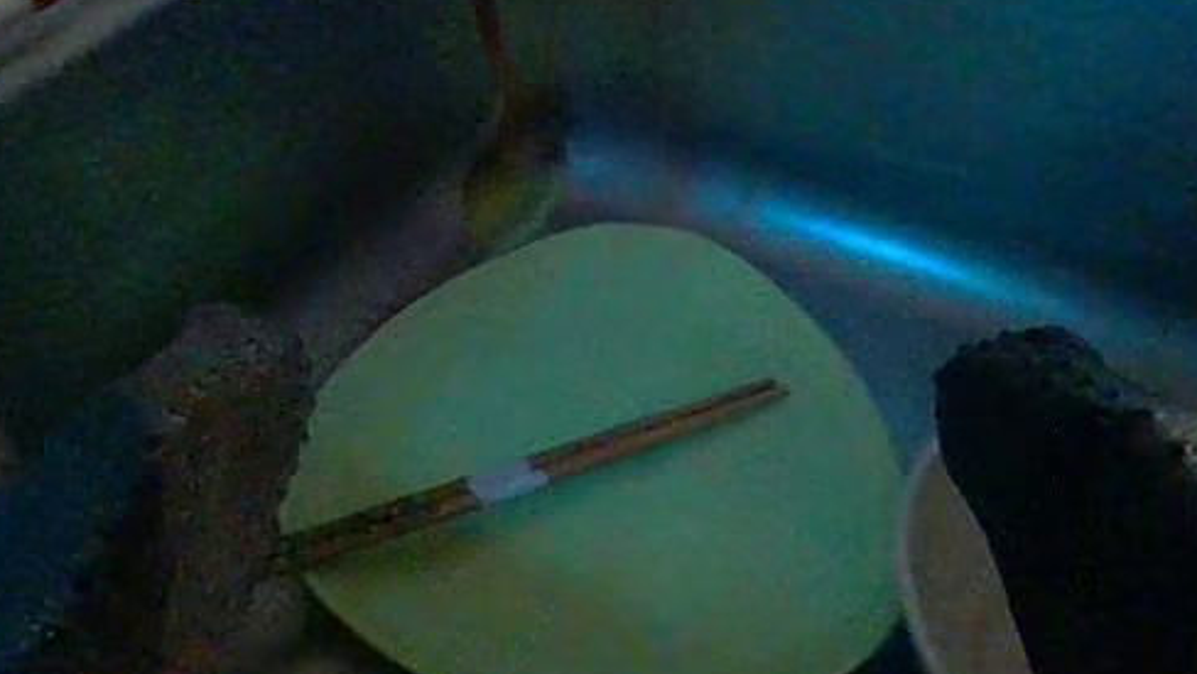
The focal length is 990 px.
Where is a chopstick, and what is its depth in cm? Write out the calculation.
Pixel: (410, 513)
Edge pixels: (283, 557), (784, 386)
Span in the image = sqrt((784 - 283)^2 + (557 - 386)^2) = 529 px
Physical span ≈ 19.7 cm
Distance from the camera = focal length * physical span / span in the image = 990 * 19.7 / 529 = 36.9 cm
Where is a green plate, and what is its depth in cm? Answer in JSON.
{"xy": [705, 579], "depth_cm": 32.9}
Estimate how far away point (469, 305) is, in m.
0.424
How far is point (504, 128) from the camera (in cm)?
47.7
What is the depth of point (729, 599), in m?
0.322
